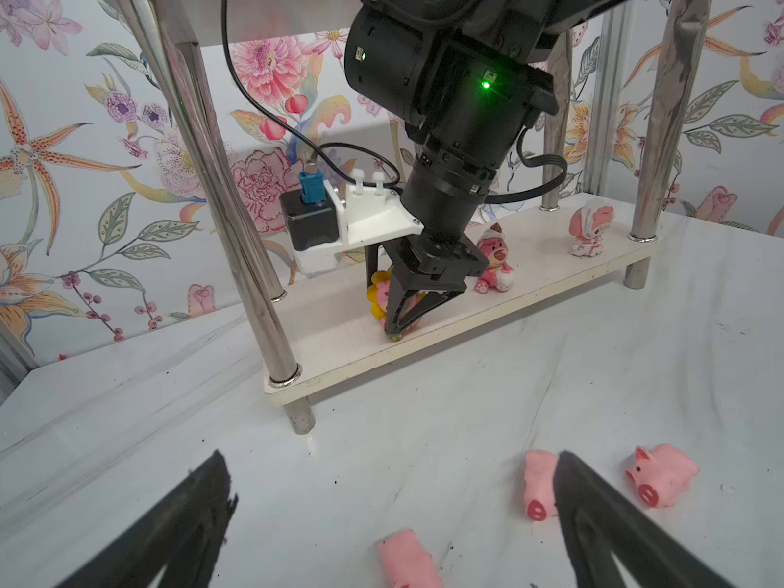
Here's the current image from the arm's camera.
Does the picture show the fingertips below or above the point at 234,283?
Below.
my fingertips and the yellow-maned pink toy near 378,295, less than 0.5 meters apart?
Yes.
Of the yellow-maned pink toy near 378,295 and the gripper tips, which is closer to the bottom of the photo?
The gripper tips.
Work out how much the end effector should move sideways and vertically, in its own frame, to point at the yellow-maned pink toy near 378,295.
0.010 meters left; 0.061 meters down.
